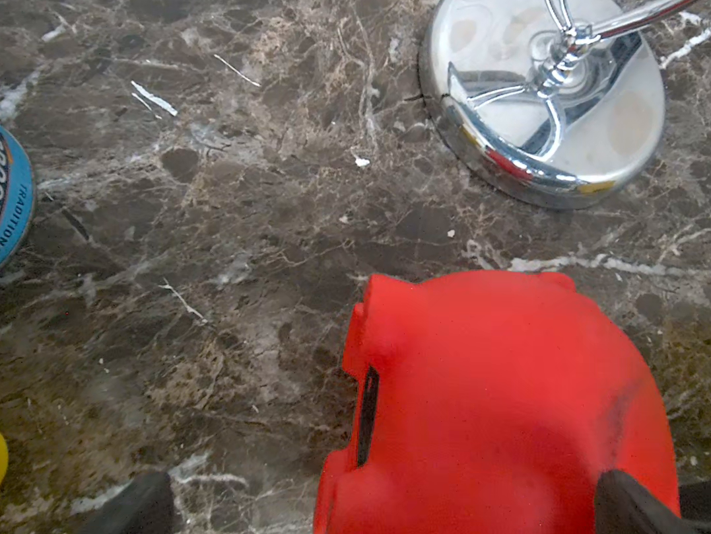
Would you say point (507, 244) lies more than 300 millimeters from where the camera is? No
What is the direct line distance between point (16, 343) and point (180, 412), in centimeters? 6.8 centimeters
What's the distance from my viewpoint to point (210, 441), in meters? 0.183 meters
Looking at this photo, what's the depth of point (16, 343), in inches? 7.2 inches
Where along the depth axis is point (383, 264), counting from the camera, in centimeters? 21.3 centimeters
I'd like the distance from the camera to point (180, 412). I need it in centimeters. 18.4 centimeters
